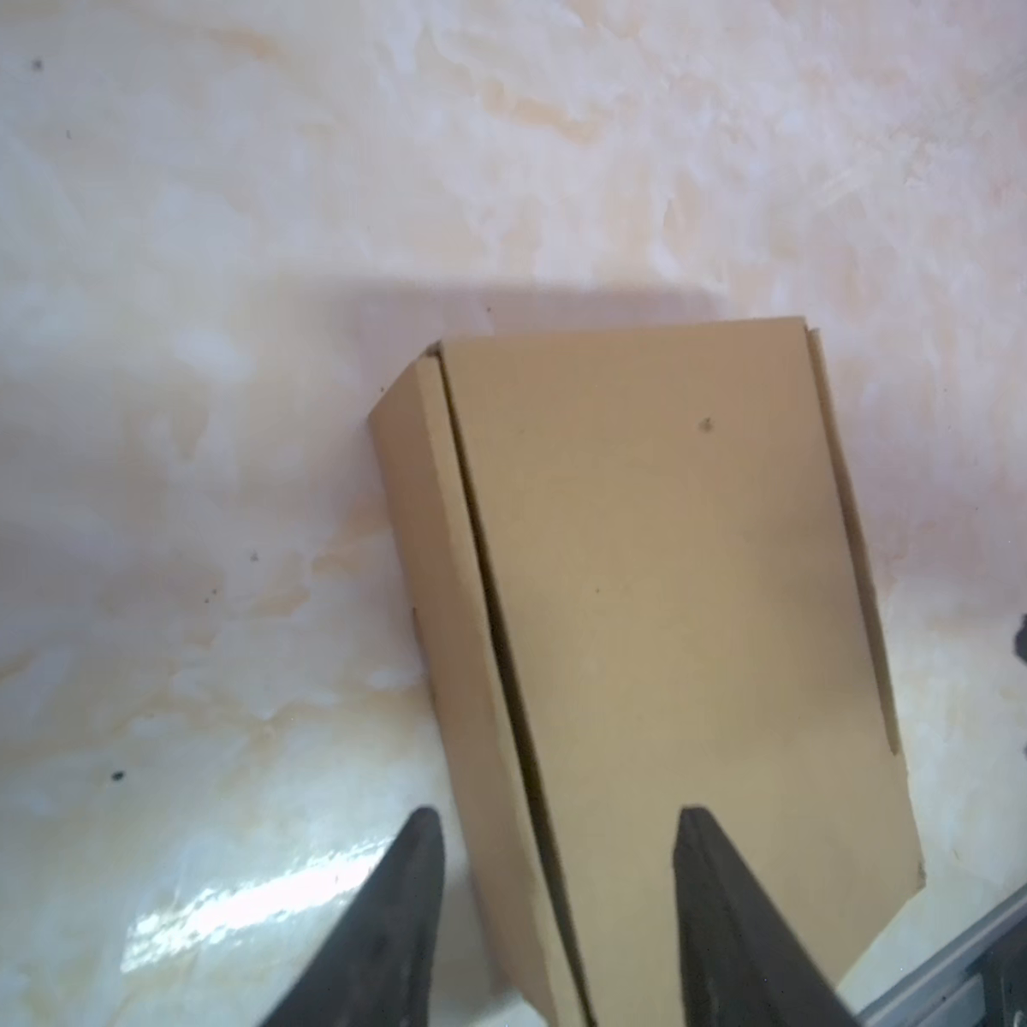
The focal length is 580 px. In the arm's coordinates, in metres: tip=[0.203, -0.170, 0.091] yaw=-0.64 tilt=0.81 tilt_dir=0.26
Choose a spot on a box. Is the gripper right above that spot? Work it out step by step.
Box: at (620, 494)
Going straight down, the gripper lands at: (386, 738)
Error right in the image ≈ 0.044 m
Error up in the image ≈ 0.064 m
Image right, in the arm's axes = (cos(yaw), sin(yaw)) = (cos(-0.64), sin(-0.64)) = (0.802, -0.597)
Image up, in the arm's axes = (-sin(yaw), cos(yaw)) = (0.597, 0.802)
Move = error right × image right + error up × image up = 0.044 × (0.802, -0.597) + 0.064 × (0.597, 0.802) = (0.073, 0.025) m
Goal = tip + move = (0.203, -0.170) + (0.073, 0.025) = (0.276, -0.145) m
Length of the move = √(0.073² + 0.025²) = 0.077 m
Lined up (within 0.02 m)? 0.077 ≥ 0.02, so no
